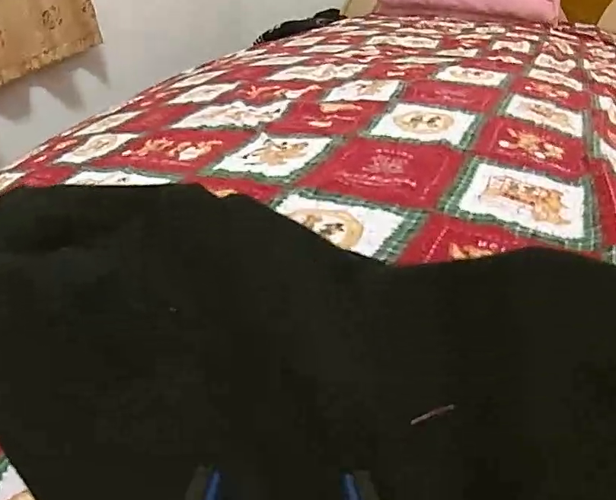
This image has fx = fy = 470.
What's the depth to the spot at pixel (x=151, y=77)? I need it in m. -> About 1.707 m.
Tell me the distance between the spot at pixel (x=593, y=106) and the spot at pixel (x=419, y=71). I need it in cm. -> Straight line: 20.8 cm.
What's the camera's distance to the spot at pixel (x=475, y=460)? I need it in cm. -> 10.9 cm from the camera.
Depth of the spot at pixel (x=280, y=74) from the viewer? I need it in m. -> The spot at pixel (x=280, y=74) sits about 0.647 m away.
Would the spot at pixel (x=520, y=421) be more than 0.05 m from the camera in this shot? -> Yes
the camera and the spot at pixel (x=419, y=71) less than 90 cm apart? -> Yes
